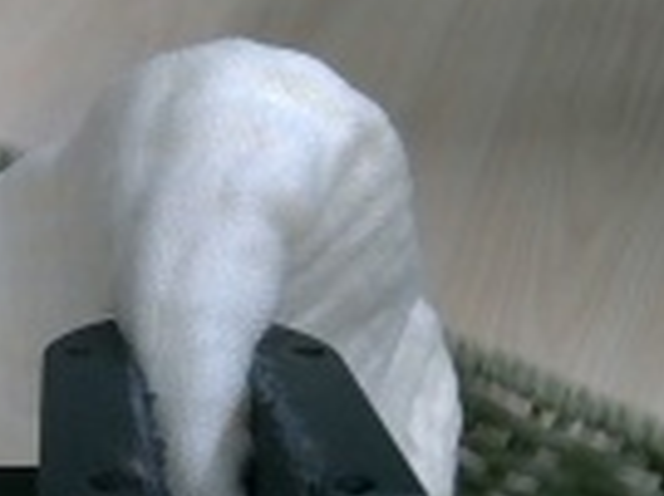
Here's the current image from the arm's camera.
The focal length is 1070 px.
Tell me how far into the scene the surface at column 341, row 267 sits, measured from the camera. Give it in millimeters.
about 126 mm
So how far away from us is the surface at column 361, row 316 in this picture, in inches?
about 5.3 in
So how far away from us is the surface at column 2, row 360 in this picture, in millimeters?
about 125 mm
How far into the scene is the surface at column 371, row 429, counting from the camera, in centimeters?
about 8.8 cm
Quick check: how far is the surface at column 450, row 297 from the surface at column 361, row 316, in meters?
about 0.219 m
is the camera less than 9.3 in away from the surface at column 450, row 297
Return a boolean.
false
